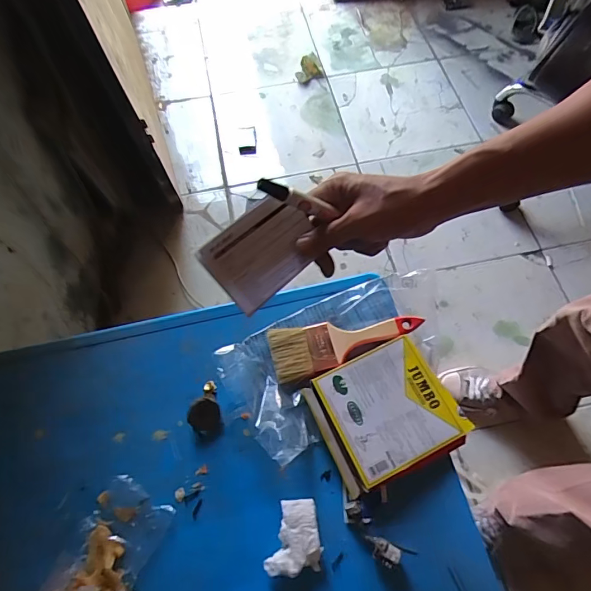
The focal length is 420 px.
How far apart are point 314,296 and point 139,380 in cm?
26.2

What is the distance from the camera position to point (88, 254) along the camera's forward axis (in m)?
1.036

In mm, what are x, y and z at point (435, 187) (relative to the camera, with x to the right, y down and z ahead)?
(119, -92, 361)

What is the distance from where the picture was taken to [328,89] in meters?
1.404

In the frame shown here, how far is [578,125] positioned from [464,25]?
1537mm

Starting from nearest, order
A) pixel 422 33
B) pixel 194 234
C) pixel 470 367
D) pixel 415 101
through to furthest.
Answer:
pixel 470 367 < pixel 194 234 < pixel 415 101 < pixel 422 33

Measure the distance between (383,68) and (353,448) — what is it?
137.1 cm

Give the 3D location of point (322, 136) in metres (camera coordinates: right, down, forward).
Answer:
(0.085, -0.504, 1.326)

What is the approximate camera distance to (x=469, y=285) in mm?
1103

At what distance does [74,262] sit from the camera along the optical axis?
0.959m

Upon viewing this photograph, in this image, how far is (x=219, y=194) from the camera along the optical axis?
1.222m

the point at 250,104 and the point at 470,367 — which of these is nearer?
the point at 470,367

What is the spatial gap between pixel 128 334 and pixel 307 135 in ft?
3.198

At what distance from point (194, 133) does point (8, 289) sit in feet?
2.626

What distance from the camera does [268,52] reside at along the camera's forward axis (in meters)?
1.500

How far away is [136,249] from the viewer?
3.687 feet

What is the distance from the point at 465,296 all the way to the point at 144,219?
876 mm

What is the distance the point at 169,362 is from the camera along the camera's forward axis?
56.8cm

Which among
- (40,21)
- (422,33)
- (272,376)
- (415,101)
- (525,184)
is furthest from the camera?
(422,33)

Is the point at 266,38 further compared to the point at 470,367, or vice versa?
the point at 266,38

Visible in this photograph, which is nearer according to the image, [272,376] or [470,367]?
[272,376]

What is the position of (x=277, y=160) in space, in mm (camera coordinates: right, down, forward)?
(-55, -422, 1307)

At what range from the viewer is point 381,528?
484mm
